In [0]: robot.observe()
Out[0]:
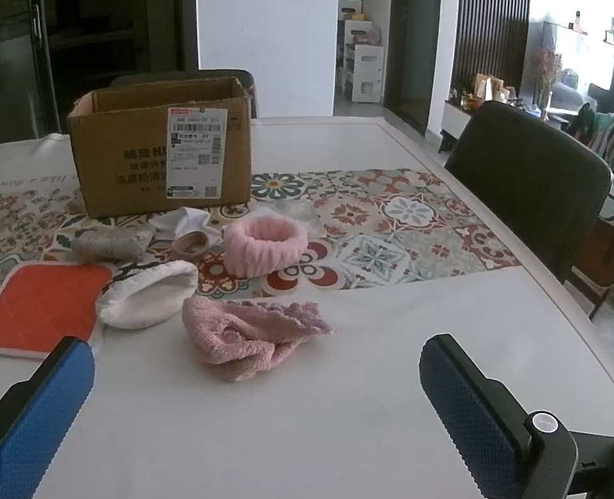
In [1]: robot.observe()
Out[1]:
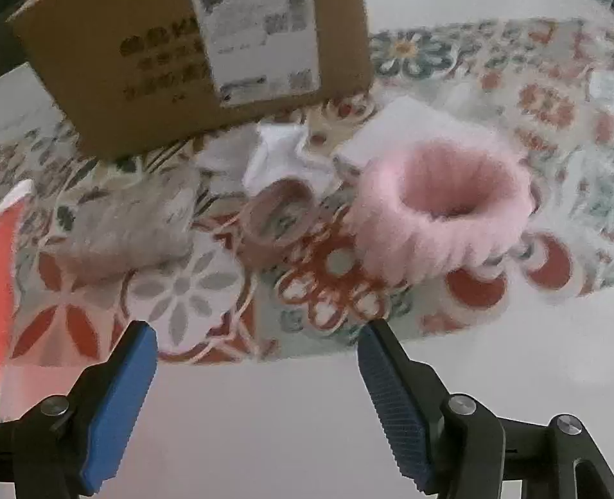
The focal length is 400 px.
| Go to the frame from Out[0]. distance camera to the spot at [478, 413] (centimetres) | 7.6 |
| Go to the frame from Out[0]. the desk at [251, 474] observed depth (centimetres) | 24.9 |
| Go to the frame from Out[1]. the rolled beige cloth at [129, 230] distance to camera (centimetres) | 20.5 |
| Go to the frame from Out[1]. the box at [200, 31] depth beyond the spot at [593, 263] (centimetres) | 3.7 |
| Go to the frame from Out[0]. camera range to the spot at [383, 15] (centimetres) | 331.7 |
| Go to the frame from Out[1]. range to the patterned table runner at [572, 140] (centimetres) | 22.8 |
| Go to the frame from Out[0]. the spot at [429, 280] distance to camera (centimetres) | 43.7 |
